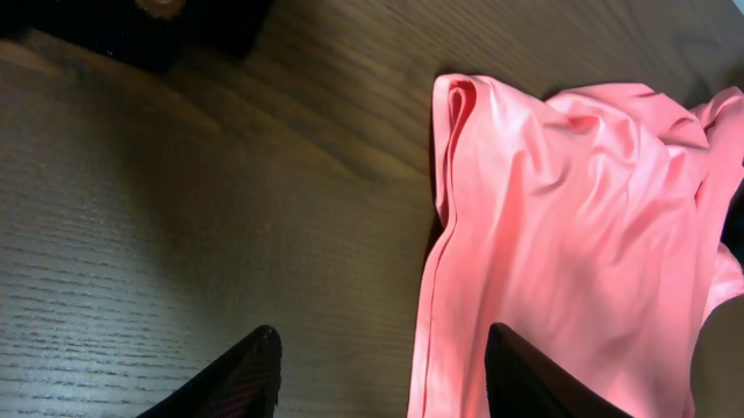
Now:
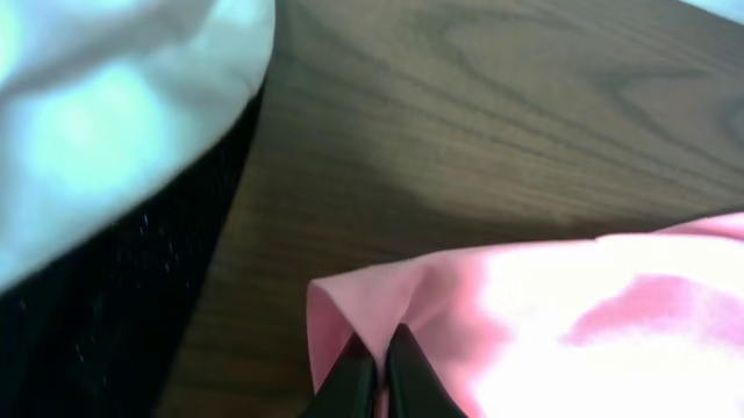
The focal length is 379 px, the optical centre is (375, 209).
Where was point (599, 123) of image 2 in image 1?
out of view
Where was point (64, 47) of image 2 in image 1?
out of view
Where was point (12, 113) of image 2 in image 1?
out of view
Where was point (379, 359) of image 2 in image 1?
on the gripper
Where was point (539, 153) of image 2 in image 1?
out of view
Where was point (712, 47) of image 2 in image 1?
out of view
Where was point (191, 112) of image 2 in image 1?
out of view
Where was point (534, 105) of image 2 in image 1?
out of view
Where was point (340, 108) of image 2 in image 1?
out of view
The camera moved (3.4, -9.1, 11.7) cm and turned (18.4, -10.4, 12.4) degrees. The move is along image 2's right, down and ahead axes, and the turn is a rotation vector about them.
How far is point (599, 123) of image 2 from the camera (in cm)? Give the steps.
In image 1: out of view, so can't triangulate
Estimated depth ≈ 20.4 cm
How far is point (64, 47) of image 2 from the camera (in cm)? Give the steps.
In image 1: out of view, so can't triangulate
Estimated depth ≈ 13.0 cm
